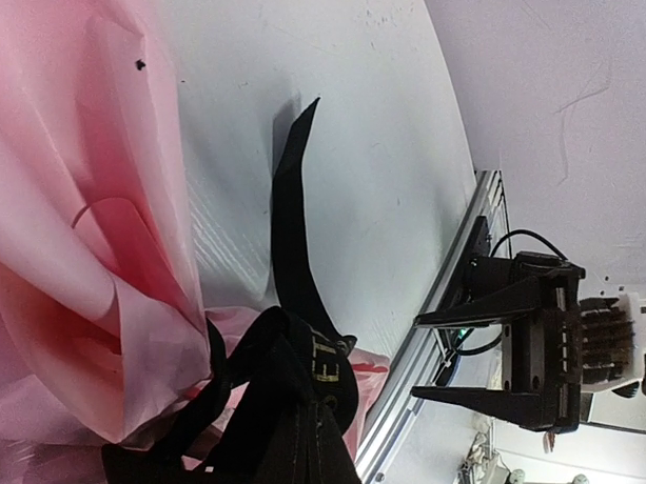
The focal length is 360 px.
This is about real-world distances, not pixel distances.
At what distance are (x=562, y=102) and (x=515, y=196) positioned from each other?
0.190 m

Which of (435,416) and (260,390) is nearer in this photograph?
(260,390)

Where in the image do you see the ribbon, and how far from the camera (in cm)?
(335, 368), 11.6 cm

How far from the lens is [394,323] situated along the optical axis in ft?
1.144

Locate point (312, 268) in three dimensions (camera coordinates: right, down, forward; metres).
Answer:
(-0.007, 0.019, 0.250)

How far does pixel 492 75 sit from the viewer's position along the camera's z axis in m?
0.416

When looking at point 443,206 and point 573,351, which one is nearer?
point 573,351

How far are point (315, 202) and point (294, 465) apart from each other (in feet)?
0.648

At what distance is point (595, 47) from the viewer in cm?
31.3

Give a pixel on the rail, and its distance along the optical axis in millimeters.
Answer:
(424, 358), 386 millimeters

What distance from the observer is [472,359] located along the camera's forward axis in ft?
1.800

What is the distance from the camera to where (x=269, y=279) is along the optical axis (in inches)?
8.67

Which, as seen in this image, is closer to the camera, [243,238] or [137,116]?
[137,116]

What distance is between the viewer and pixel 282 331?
11.1 cm

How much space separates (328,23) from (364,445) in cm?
37.4

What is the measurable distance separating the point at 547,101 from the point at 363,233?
1.147ft

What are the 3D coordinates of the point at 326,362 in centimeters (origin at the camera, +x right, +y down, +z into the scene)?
(0.1, 4.0, 11.4)

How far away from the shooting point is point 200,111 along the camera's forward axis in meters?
0.174

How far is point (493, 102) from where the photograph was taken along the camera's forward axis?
1.463ft
